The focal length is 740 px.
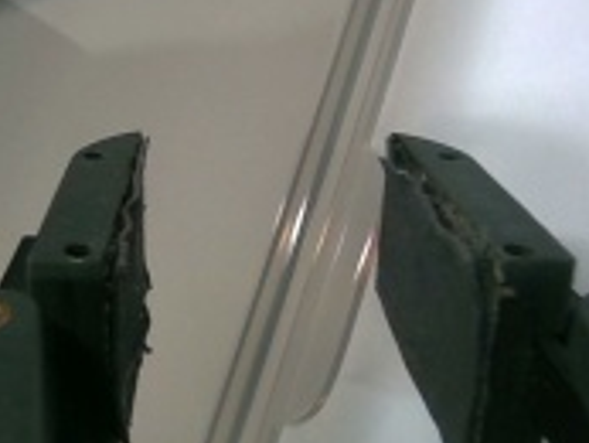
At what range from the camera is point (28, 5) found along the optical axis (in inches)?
12.33

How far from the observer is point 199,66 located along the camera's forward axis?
19.6 centimetres

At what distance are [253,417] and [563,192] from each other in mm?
60

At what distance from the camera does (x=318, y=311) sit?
12.3cm

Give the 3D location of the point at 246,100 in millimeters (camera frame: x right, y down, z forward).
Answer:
(-12, -29, 177)

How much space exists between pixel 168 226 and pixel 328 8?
0.211ft

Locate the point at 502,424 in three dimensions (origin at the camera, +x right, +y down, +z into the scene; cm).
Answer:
(1.9, 1.9, 7.6)

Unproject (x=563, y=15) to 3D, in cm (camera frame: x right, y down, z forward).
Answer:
(4.3, -3.3, 12.2)

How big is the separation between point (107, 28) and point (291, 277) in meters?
0.15

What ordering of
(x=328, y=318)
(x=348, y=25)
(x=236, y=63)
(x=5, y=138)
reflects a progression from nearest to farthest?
(x=328, y=318) → (x=348, y=25) → (x=236, y=63) → (x=5, y=138)

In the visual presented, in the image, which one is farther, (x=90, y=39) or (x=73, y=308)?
(x=90, y=39)

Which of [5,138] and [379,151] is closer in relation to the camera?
[379,151]

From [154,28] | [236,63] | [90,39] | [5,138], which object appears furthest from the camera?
[5,138]

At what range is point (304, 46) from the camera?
0.17 metres

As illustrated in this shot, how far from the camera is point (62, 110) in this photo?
248 millimetres

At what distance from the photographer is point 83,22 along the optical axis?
10.36 inches

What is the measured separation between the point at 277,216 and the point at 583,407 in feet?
0.29

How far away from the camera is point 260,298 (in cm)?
14.2

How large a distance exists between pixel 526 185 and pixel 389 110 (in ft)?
0.09

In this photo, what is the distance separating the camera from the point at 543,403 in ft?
0.24

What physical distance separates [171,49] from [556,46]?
4.75 inches

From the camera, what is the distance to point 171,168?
0.619 feet
